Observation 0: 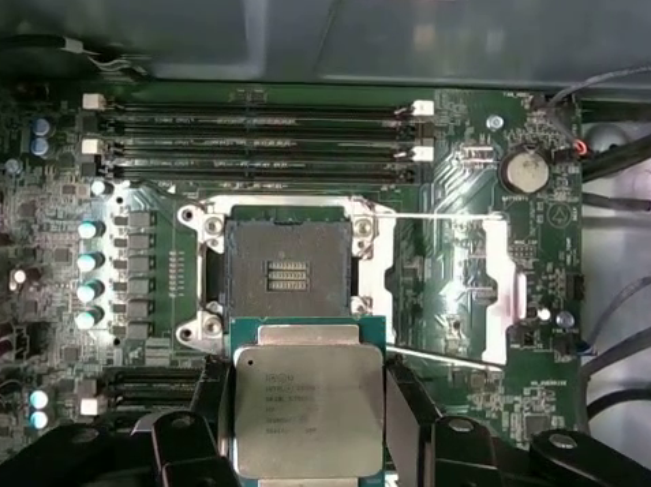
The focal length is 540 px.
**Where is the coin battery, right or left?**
right

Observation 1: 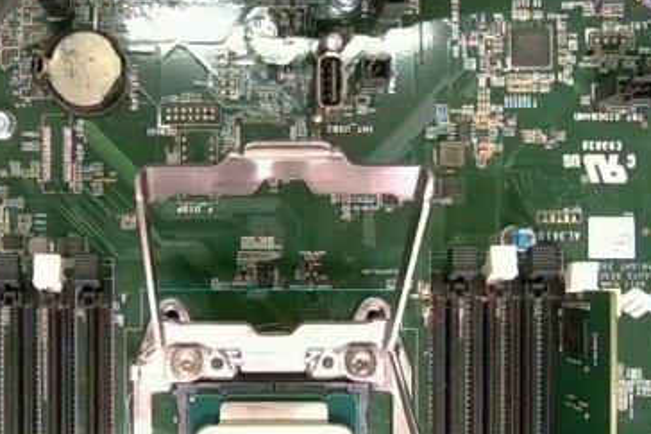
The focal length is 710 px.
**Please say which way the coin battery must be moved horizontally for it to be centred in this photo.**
right

